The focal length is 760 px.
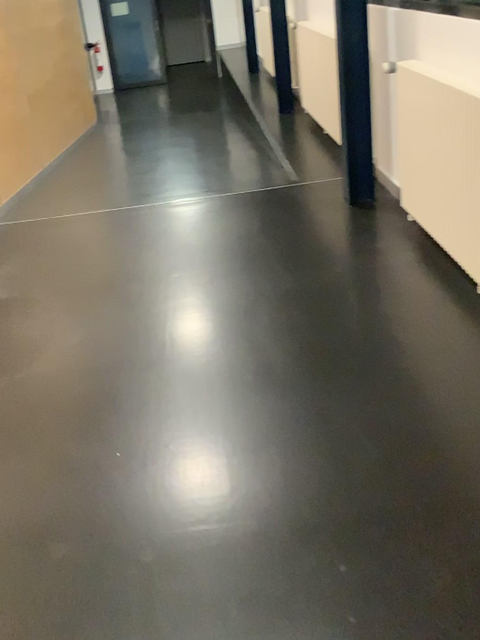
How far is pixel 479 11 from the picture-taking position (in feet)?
9.48

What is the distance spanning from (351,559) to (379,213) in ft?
8.80

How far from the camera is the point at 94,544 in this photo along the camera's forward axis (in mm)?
2057

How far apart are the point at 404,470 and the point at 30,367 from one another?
1.56 metres

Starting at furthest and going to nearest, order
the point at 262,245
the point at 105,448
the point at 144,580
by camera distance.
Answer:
the point at 262,245
the point at 105,448
the point at 144,580

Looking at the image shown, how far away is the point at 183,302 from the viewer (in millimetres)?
3410

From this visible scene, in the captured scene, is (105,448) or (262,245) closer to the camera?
(105,448)

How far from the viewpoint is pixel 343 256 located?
3723 mm

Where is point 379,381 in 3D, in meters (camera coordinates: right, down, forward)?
(0.48, 0.21, 2.65)

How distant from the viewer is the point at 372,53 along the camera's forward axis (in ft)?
13.9

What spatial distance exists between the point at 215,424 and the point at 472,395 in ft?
2.74

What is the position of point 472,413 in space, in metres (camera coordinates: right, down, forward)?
(0.72, 0.29, 2.42)

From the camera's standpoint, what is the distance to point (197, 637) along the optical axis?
175 centimetres

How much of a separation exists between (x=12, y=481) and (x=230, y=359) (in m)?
0.93

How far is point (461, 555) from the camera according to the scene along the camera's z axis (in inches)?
74.8

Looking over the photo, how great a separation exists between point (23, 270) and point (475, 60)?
2460 millimetres

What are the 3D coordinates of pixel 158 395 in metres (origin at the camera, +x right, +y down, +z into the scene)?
(-0.29, 0.27, 2.73)

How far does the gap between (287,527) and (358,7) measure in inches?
115

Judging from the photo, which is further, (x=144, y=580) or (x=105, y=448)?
(x=105, y=448)

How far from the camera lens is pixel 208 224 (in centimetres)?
437

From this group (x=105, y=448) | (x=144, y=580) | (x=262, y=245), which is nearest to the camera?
(x=144, y=580)

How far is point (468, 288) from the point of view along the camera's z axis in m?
3.24
